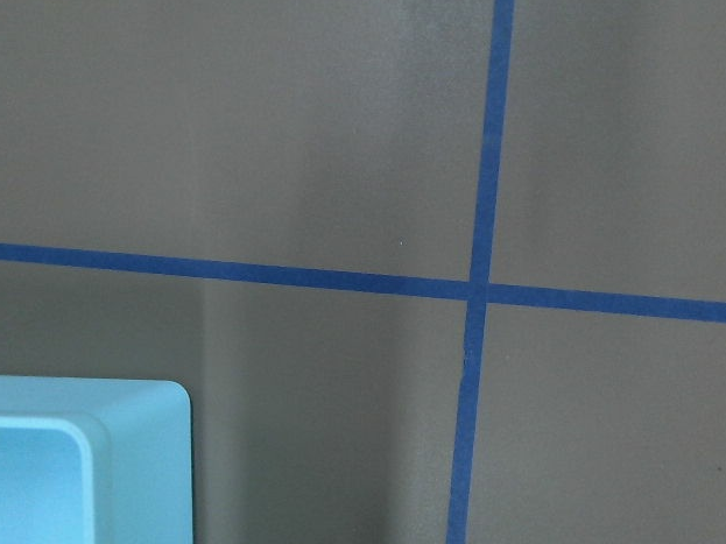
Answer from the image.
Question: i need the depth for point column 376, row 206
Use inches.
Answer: 11.2 in

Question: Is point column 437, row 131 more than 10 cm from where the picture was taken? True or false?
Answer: True

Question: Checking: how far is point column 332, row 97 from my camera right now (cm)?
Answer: 28.5 cm

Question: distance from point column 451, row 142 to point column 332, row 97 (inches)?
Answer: 2.7 in

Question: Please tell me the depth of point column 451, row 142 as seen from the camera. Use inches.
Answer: 11.0 in

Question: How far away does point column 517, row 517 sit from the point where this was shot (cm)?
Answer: 28.5 cm

